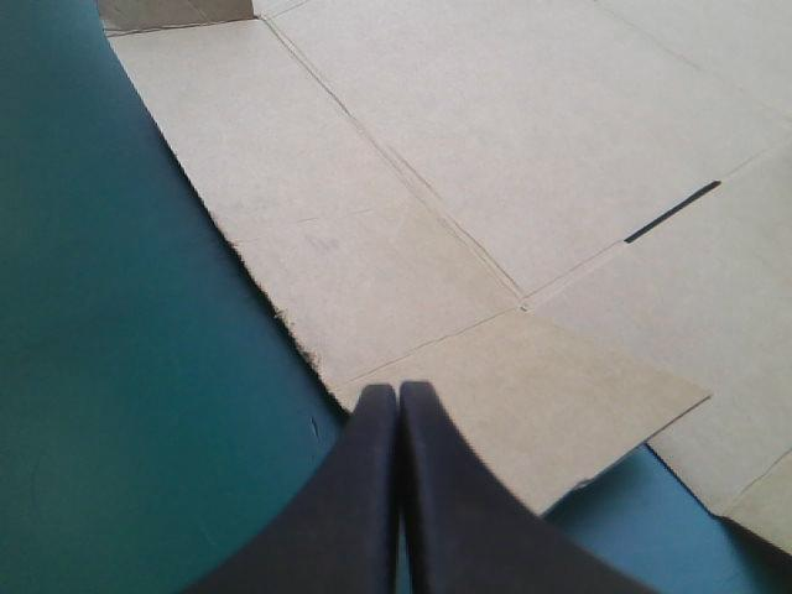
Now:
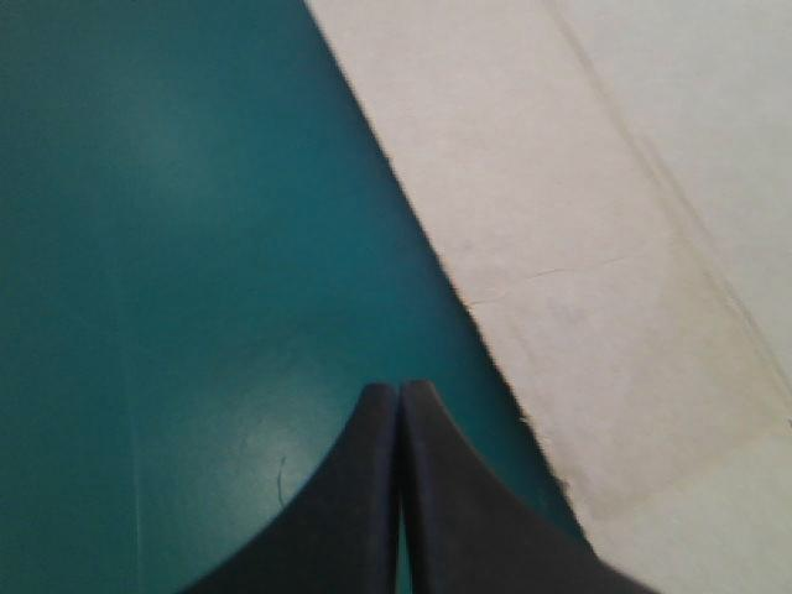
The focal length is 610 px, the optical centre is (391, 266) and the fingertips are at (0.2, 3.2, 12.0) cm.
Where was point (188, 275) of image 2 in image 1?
out of view
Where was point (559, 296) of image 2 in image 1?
[316, 233]
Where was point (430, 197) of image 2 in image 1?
[207, 177]
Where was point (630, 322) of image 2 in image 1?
[376, 246]
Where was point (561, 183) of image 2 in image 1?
[319, 166]
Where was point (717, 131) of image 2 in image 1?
[439, 134]
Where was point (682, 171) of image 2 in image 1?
[417, 161]
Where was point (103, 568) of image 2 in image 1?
out of view
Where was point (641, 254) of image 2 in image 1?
[384, 205]
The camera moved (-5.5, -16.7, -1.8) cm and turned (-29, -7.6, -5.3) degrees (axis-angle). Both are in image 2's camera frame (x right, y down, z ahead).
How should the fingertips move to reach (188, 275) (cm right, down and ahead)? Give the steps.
Same point in image 1: out of view, so can't triangulate
Depth ≈ 30.1 cm
Right of the camera = (x - centre x) × depth / focal length = (188 - 391) × 30.1 / 610 = -10.0 cm
Down from the camera = (y - centre y) × depth / focal length = (275 - 266) × 30.1 / 610 = 0.4 cm
Offset = (right, down, depth) - fingertips = (-10.0, 0.4, 30.1) - (0.2, 3.2, 12.0) = (-10.2, -2.8, 18.1) cm
Between the fingers? no
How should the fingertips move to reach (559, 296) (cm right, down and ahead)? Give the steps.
Same point in image 1: (316, 233)
Lens distortion: small
Corrected for the turn = (316, 233) rotated by (29, 7.6, 5.3) degrees = (413, -119)
Shift in y = -119 - 296 = -415 px
Pixels from centre = -119 - 266 = -385 px
Depth = (focal length × move down - pixels from centre × move ahead) / shift = (610 × (-16.7) - (-385) × (-1.8)) / (-415) = (-10187 - 693) / (-415) = -10880 / (-415) = 26.2 cm
Right of the camera = (x - centre x) × depth / focal length = (559 - 391) × 26.2 / 610 = 7.2 cm
Down from the camera = (y - centre y) × depth / focal length = (296 - 266) × 26.2 / 610 = 1.3 cm
Offset = (right, down, depth) - fingertips = (7.2, 1.3, 26.2) - (0.2, 3.2, 12.0) = (7.0, -1.9, 14.2) cm
Between the fingers? no
